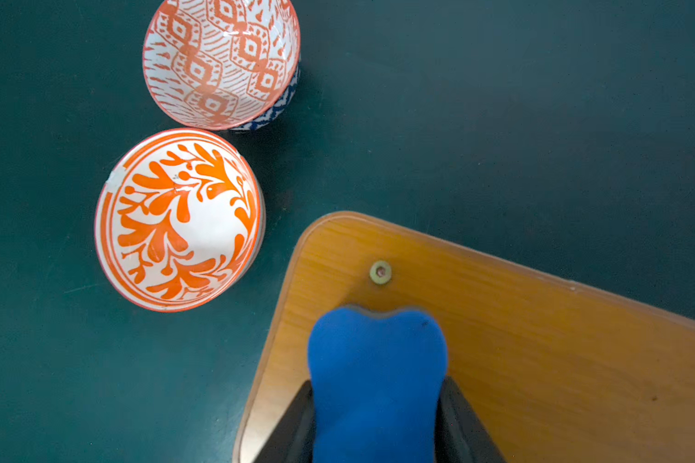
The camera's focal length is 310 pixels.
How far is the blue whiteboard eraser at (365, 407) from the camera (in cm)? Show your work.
Physical span: about 3.1 cm
Endpoints: (315, 407), (436, 407)
Apparent span = 436 - 315 = 121 px
Distance from the camera = focal length * physical span / apparent span = 310 * 3.1 / 121 = 7.9 cm
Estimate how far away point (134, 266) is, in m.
0.21
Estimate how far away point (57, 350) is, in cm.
26.4
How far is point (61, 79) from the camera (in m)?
0.30
